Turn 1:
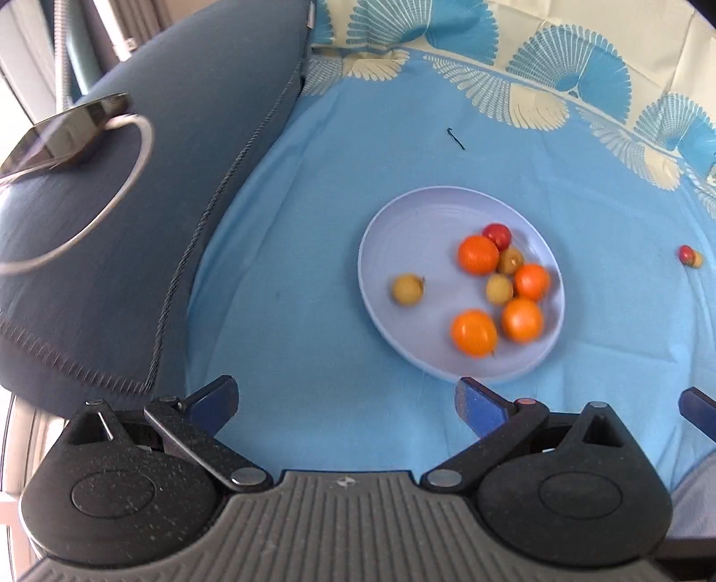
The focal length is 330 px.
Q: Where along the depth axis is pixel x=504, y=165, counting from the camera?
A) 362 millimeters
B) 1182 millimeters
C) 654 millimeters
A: A)
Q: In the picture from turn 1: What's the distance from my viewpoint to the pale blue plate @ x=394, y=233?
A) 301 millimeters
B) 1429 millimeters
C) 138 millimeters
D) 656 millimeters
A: A)
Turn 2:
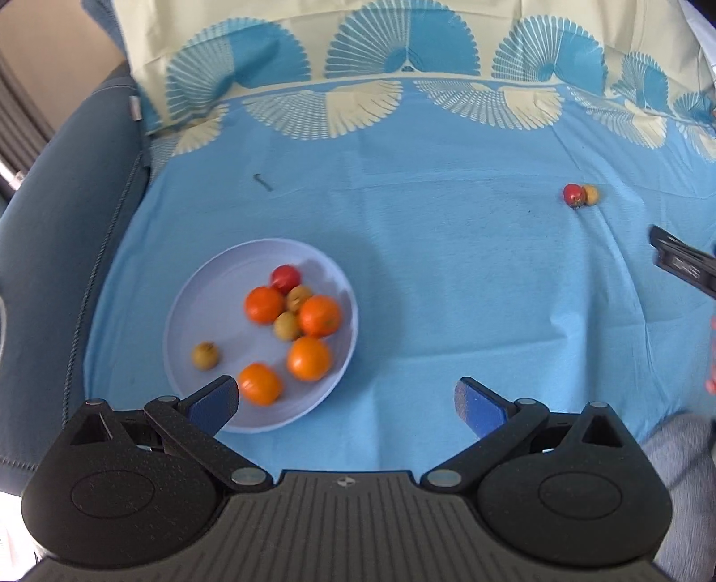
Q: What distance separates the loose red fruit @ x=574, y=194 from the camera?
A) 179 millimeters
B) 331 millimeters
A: B)
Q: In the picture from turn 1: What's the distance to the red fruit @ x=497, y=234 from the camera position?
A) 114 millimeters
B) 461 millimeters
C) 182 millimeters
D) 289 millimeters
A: D)
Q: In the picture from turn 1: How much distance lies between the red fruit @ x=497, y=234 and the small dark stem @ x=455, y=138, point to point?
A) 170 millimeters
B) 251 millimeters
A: A)
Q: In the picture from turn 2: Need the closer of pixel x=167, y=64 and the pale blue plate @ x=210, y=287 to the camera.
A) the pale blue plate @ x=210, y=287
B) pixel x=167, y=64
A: A)
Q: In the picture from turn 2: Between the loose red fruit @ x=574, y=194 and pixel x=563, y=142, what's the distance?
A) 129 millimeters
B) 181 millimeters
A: A)
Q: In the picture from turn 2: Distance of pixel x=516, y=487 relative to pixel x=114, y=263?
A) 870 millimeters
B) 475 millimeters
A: B)
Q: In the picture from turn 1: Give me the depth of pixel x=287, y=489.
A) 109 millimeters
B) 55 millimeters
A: B)
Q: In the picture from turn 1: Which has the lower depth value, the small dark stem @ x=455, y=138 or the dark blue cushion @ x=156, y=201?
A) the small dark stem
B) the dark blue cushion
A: B)
